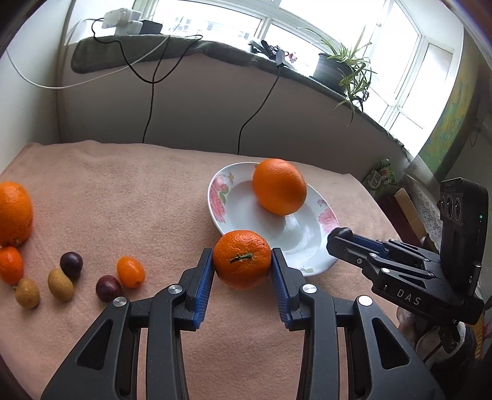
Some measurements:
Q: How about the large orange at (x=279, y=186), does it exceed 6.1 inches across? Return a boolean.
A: False
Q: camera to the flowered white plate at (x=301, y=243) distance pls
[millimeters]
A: 228 millimeters or so.
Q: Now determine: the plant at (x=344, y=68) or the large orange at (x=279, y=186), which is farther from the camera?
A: Looks like the plant.
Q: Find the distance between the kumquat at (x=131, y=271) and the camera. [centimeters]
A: Depth: 12.6 centimeters.
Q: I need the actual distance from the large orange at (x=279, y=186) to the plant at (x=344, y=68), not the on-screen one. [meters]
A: 0.473 meters or so.
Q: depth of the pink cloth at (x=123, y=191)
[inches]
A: It's 7.8 inches away.
